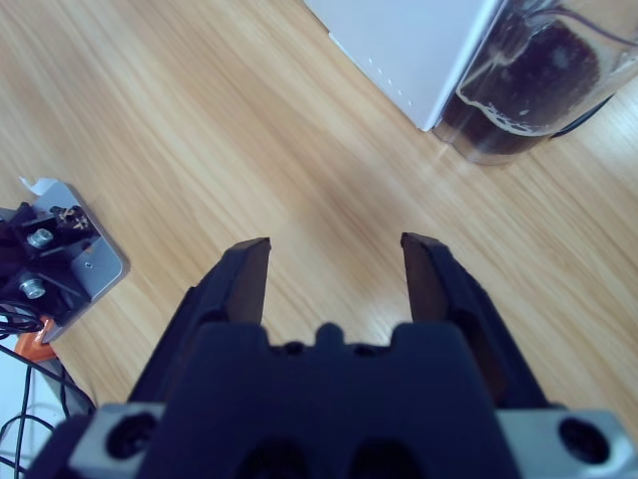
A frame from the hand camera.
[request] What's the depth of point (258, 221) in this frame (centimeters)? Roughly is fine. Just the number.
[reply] 26
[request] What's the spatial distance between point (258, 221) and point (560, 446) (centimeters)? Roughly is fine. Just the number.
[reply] 24
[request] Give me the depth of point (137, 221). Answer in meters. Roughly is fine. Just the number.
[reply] 0.28
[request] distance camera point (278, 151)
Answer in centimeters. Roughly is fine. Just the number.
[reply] 27
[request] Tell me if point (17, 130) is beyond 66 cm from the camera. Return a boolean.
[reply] False
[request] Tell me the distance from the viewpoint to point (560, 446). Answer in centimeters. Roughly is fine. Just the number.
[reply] 4
